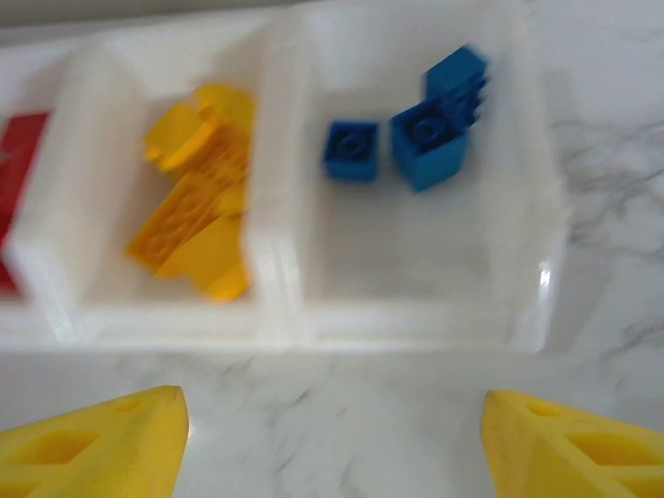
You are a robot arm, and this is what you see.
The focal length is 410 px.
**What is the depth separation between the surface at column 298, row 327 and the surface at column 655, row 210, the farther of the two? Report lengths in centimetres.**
3.4cm.

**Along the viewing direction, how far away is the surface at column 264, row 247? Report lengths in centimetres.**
17.6cm.

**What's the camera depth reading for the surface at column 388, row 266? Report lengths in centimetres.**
24.0cm.

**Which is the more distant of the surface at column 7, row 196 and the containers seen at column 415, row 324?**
The surface at column 7, row 196.

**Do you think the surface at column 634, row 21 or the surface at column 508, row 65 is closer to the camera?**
The surface at column 508, row 65.

